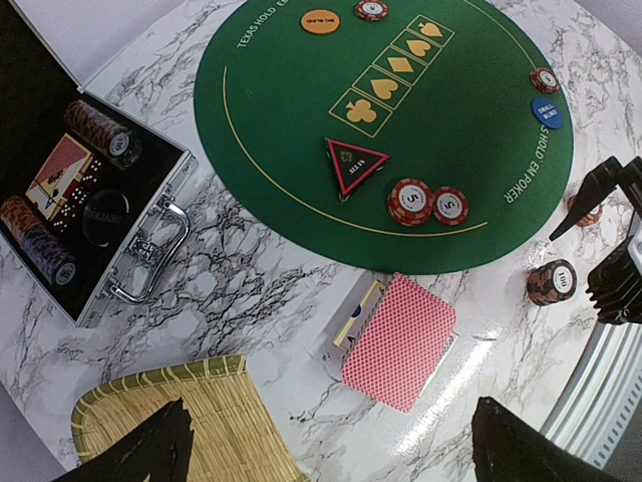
The distance from the fingertips to the blue disc @ (x=547, y=112) is 43.8 centimeters.
Straight-line range from the fingertips to the orange disc @ (x=322, y=22): 43.8 centimeters.
The fingertips will meet the dark triangular marker @ (x=355, y=163) after a gripper-frame move of 2.5 centimeters to the right, 2.9 centimeters up and 25.7 centimeters forward.
The distance separating the red-backed card deck @ (x=393, y=358) from the fingertips is 17.2 centimeters.
